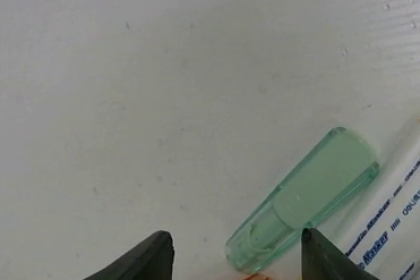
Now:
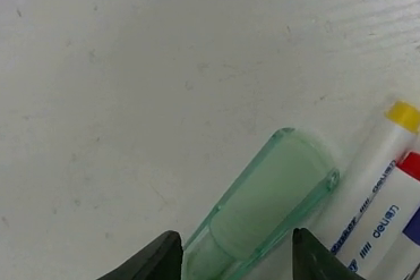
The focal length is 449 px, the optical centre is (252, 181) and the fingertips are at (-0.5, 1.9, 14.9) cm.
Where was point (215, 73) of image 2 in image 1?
[284, 81]
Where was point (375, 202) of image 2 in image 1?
[406, 187]
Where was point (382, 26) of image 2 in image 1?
out of view
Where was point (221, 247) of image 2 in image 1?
[280, 219]
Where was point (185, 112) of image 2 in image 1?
[257, 111]
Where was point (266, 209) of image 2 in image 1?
[319, 189]
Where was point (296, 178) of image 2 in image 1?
[345, 166]
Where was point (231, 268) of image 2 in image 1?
[286, 236]
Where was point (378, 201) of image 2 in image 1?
[408, 187]
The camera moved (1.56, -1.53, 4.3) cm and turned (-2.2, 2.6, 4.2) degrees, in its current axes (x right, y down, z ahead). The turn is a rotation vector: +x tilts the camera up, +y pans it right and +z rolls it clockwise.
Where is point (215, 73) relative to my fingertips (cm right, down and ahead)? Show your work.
In image 1: (284, 81)
Lens distortion: small
With the camera's turn undone = (284, 81) rotated by (2.2, -2.6, -4.2) degrees = (256, 62)
Shift in x = 256 - 215 = 41 px
Pixels from centre = 256 - 252 = 4 px
Depth = (focal length × move right - pixels from centre × move ahead) / shift = (449 × 1.56 - 4 × 4.3) / 41 = (700.44 - 17.2) / 41 = 683.24 / 41 = 16.7 cm
Right of the camera = (x - centre x) × depth / focal length = (215 - 252) × 16.7 / 449 = -1.4 cm
Down from the camera = (y - centre y) × depth / focal length = (73 - 181) × 16.7 / 449 = -4.0 cm
From the fingertips = (right, down, depth) - fingertips = (-1.4, -4.0, 16.7) - (-0.5, 1.9, 14.9) = (-0.9, -5.9, 1.8) cm
Between the fingers? no
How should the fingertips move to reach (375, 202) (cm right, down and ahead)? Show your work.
In image 1: (406, 187)
Lens distortion: small
With the camera's turn undone = (406, 187) rotated by (2.2, -2.6, -4.2) degrees = (383, 159)
Shift in y = 159 - 202 = -43 px
Pixels from centre = 159 - 181 = -22 px
Depth = (focal length × move down - pixels from centre × move ahead) / shift = (449 × (-1.53) - (-22) × 4.3) / (-43) = (-686.97 - (-94.6)) / (-43) = -592.37 / (-43) = 13.8 cm
Right of the camera = (x - centre x) × depth / focal length = (375 - 252) × 13.8 / 449 = 3.8 cm
Down from the camera = (y - centre y) × depth / focal length = (202 - 181) × 13.8 / 449 = 0.6 cm
From the fingertips = (right, down, depth) - fingertips = (3.8, 0.6, 13.8) - (-0.5, 1.9, 14.9) = (4.3, -1.3, -1.1) cm
Between the fingers? maybe
